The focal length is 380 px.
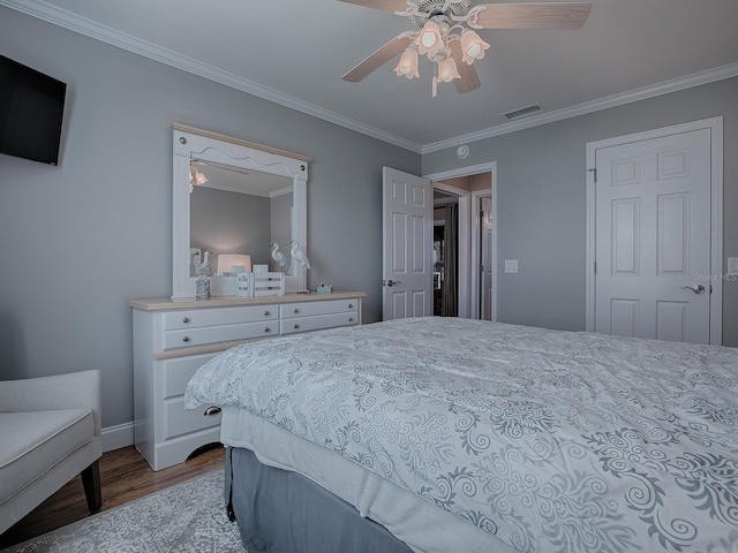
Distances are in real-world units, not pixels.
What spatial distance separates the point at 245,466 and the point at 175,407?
0.93 meters

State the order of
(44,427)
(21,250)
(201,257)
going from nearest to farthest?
(44,427)
(21,250)
(201,257)

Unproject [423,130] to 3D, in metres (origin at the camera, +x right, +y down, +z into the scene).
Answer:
(0.57, -1.52, 3.94)

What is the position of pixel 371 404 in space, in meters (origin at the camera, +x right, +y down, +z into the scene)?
(0.01, 0.33, 0.96)

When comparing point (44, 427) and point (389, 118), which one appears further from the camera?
point (389, 118)

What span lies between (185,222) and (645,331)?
3649mm

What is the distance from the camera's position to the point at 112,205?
2344mm

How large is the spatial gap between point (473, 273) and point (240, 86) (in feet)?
11.3

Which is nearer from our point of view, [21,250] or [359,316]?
[21,250]

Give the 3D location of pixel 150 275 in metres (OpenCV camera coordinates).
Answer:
(-1.44, 0.00, 2.49)

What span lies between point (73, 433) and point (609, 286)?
12.2 feet

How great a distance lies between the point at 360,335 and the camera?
1740mm

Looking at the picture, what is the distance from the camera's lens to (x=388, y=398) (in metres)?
0.96

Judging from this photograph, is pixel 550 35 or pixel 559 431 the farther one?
pixel 550 35

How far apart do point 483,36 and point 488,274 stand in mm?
3287

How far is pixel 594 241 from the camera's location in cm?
331

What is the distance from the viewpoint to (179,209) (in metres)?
2.58

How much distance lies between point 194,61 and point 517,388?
114 inches

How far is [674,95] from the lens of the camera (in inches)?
116

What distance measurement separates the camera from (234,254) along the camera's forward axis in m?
2.87

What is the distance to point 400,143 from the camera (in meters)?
4.23

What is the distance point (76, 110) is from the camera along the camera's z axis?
7.25 feet

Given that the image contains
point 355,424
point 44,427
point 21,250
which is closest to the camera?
point 355,424
